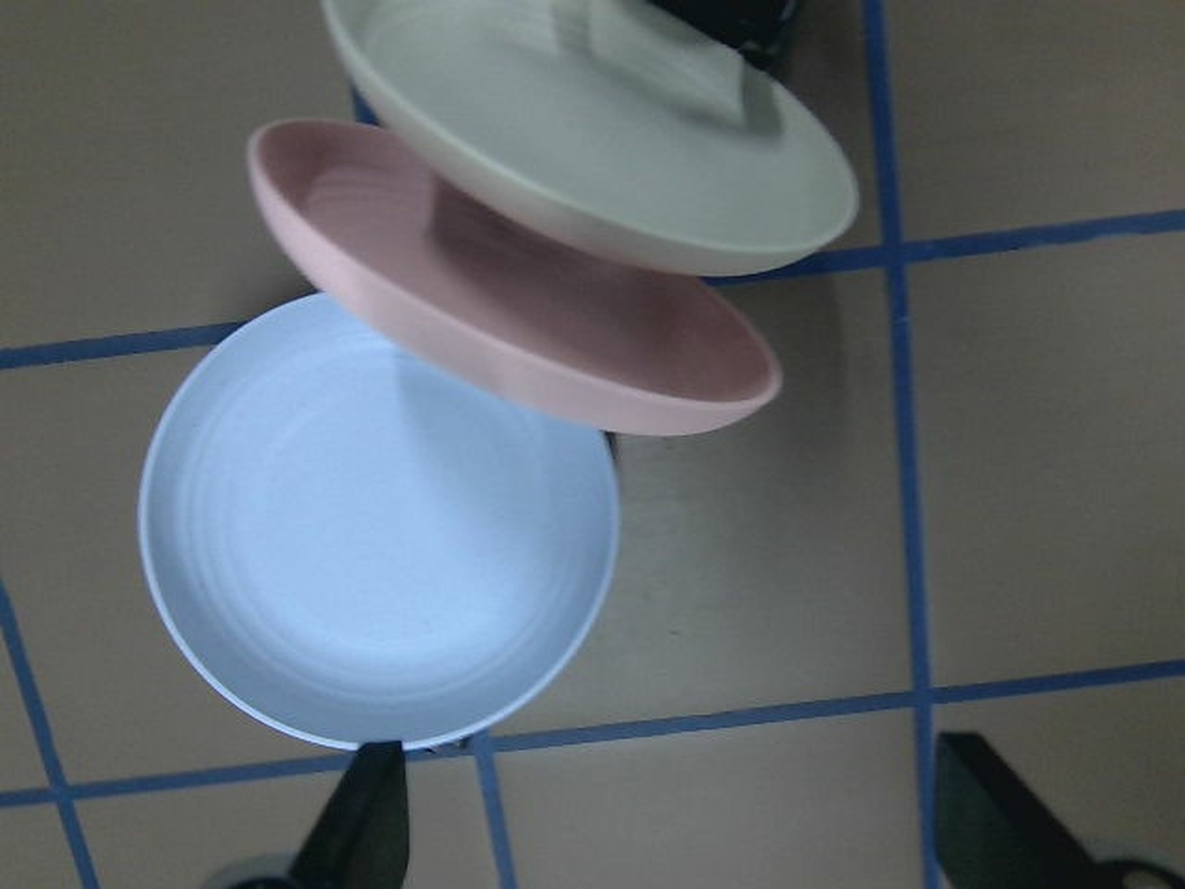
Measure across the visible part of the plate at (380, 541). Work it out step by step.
Actual size ≈ 20.3 cm
Opposite edges: (154, 439), (574, 649)
Apparent size = √((574 - 154)² + (649 - 439)²) = 470 px
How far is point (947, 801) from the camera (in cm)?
14.0
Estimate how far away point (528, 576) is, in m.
0.419
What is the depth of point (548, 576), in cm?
41.4
